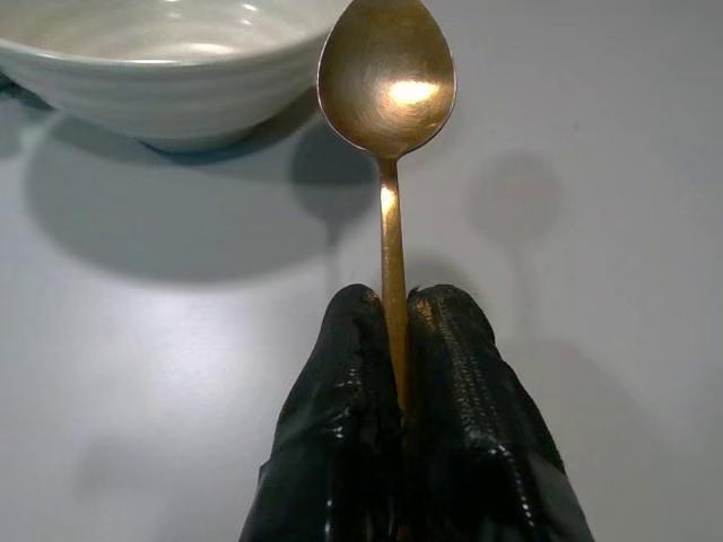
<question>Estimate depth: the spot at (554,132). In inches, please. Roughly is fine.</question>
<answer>~9in</answer>
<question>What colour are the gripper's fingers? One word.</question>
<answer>Black</answer>
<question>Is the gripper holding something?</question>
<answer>Yes, it is.</answer>
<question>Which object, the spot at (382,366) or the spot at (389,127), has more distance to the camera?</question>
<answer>the spot at (389,127)</answer>
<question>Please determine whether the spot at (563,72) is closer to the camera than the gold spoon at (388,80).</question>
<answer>no</answer>
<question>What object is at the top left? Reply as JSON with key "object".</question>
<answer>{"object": "bowl"}</answer>
